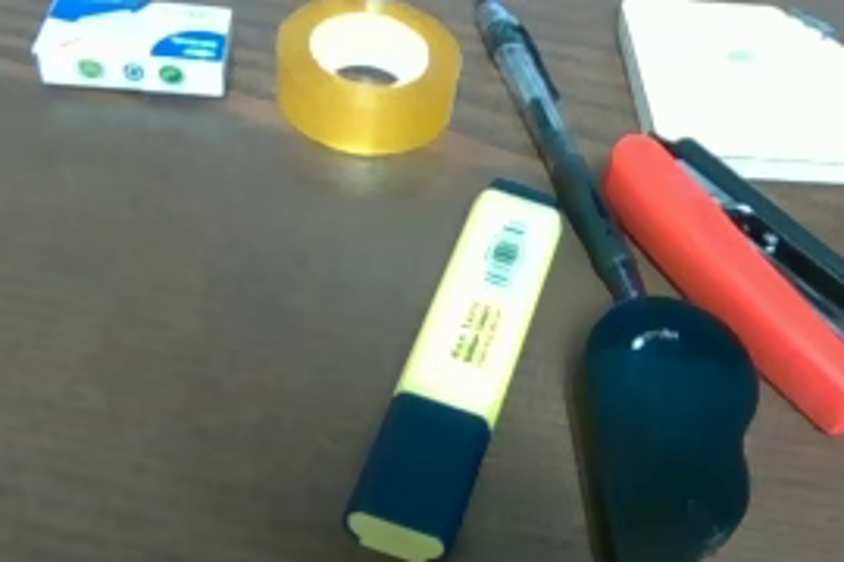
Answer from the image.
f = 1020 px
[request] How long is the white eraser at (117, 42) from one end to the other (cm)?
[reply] about 5.3 cm
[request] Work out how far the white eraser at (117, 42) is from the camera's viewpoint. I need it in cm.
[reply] about 29.3 cm
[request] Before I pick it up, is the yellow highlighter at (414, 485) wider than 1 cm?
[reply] yes
